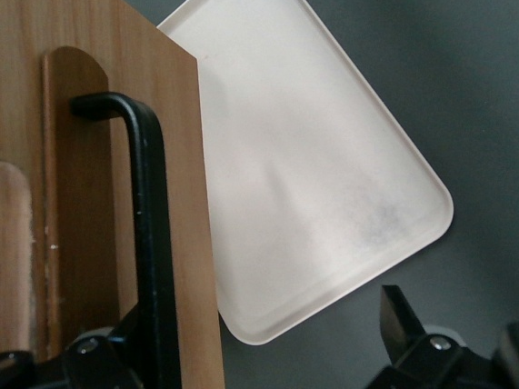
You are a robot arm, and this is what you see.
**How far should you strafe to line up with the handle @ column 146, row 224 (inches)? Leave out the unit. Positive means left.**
1.7

